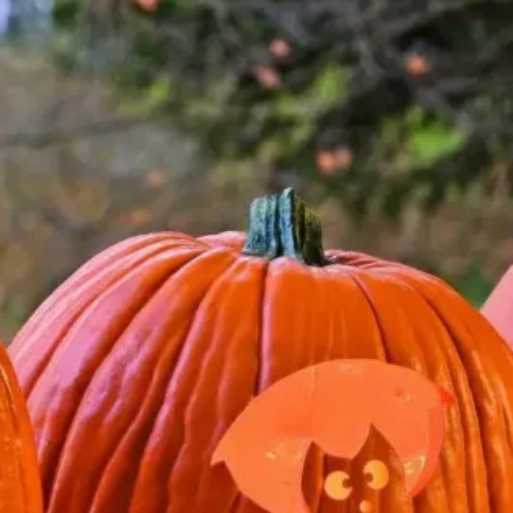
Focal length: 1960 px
width (the pumpkin stem @ (284, 230)) ... 3.9 centimeters
depth to the pumpkin stem @ (284, 230) ... 113.5 centimeters
